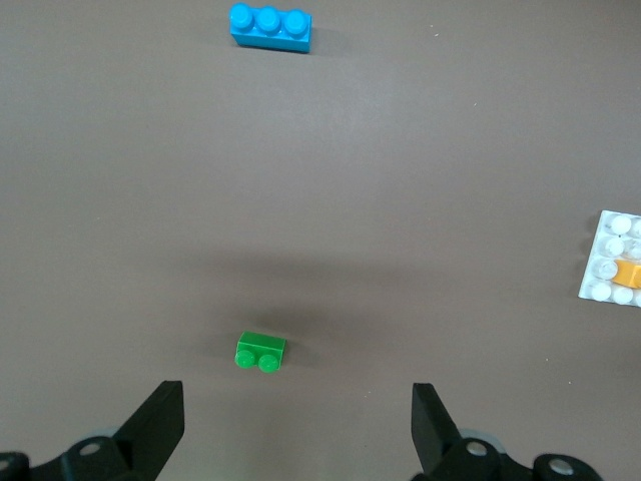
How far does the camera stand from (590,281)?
0.55 metres

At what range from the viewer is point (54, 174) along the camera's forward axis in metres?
0.52

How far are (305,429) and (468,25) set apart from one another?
0.61 metres

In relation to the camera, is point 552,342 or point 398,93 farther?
point 552,342

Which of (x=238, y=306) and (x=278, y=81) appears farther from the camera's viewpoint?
(x=238, y=306)

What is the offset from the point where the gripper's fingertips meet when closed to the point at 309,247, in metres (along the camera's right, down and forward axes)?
(-0.009, -0.059, 0.375)

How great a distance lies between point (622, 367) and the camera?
57.3 centimetres

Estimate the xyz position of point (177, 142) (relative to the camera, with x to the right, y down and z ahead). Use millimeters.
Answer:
(-194, -136, 514)

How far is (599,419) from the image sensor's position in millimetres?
588

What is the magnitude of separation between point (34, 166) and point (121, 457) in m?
0.56

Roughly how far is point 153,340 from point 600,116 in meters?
0.69

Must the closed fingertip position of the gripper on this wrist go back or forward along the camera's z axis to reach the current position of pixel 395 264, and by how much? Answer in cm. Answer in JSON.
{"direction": "forward", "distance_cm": 38.0}

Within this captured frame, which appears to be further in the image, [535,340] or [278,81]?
[535,340]

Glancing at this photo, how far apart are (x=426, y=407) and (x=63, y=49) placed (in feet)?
1.97

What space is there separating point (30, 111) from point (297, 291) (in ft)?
1.40

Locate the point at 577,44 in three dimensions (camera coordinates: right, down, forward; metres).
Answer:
(0.327, -0.258, 0.496)

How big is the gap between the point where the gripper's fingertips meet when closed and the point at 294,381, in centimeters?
43.5

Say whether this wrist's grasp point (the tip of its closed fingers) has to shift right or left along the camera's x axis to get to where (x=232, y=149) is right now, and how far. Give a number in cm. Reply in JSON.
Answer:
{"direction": "left", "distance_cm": 11.1}

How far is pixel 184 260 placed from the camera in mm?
542

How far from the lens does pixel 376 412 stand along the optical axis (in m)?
0.58

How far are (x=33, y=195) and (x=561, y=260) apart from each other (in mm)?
738

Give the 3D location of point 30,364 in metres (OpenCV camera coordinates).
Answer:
(-0.433, 0.176, 0.568)

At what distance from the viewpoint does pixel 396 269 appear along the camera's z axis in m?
0.55

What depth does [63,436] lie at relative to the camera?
589 mm

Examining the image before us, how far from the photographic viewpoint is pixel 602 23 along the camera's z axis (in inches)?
19.34
